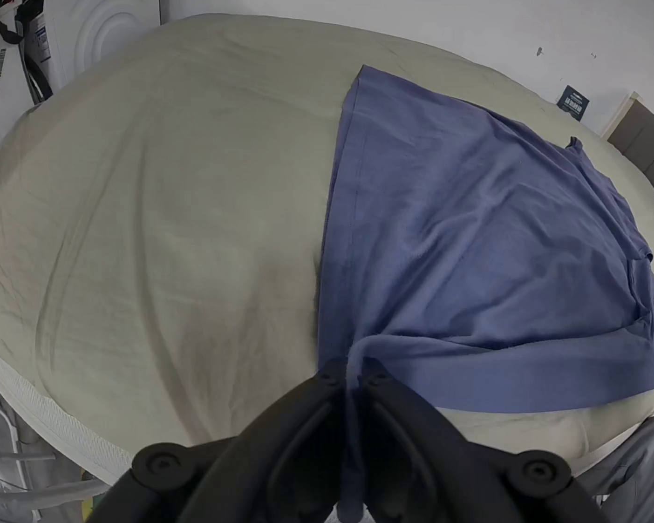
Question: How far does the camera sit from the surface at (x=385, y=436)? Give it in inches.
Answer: About 2.7 in

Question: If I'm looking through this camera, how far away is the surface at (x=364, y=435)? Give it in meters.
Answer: About 0.082 m

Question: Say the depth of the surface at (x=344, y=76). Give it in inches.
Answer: About 13.4 in

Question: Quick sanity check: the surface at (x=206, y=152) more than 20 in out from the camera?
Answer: No

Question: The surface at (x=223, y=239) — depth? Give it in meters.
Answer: About 0.175 m

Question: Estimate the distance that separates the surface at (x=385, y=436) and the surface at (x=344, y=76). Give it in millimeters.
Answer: About 434 mm

